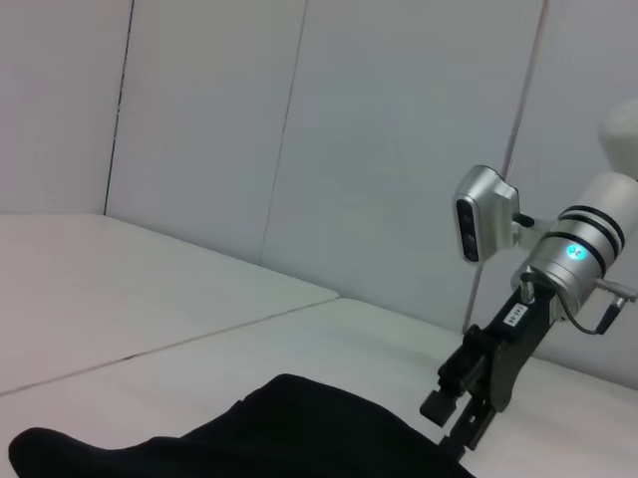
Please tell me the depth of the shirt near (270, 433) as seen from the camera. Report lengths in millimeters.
About 486 millimeters.
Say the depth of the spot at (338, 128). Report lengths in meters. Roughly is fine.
About 0.97 meters.
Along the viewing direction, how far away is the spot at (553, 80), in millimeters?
About 804 millimeters.
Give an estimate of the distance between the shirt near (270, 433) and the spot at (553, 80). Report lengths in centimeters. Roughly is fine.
About 60 centimeters.
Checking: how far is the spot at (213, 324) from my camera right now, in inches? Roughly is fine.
About 28 inches.
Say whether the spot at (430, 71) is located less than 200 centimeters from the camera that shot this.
Yes.
